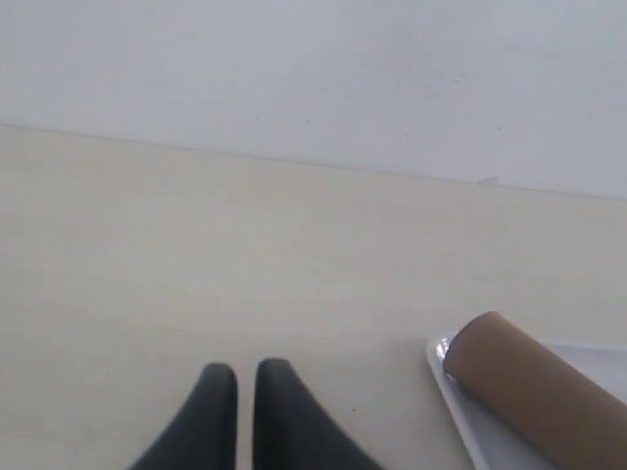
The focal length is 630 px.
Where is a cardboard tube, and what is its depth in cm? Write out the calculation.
Location: (602, 443)
Edge pixels: (545, 455), (601, 389)
Size in pixels = √((601 - 545)² + (455 - 389)²) = 87 px
Actual size ≈ 4.8 cm
Depth = focal length · actual size / size in pixels = 630 · 4.8 / 87 = 34.8 cm
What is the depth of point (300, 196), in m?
0.614
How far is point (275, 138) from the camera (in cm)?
66.9
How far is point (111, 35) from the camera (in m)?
0.602
